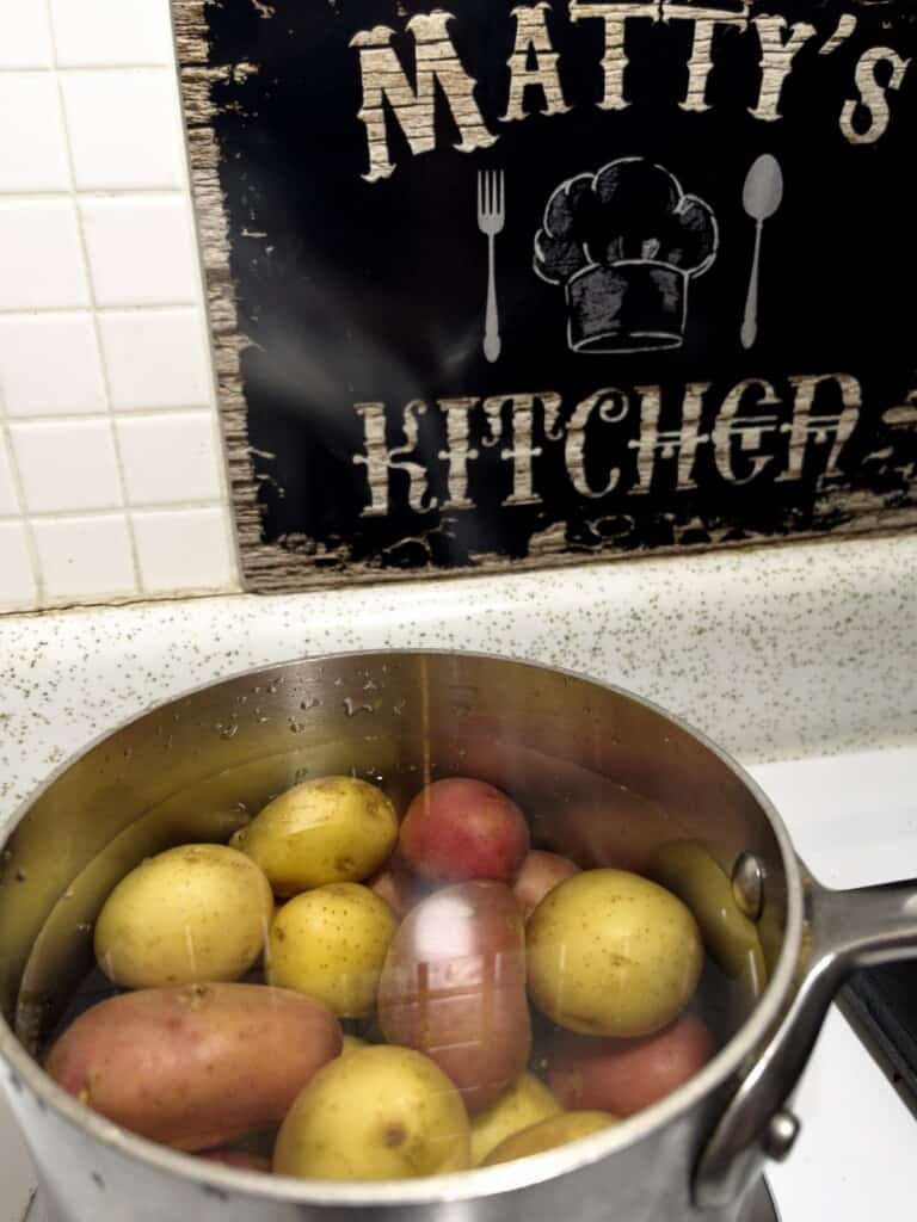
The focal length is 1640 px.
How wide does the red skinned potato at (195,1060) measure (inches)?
1.6 in
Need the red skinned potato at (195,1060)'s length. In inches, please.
2.9 in
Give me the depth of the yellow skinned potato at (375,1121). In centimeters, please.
40.5 cm
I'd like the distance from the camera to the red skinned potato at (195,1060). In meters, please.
0.412 m
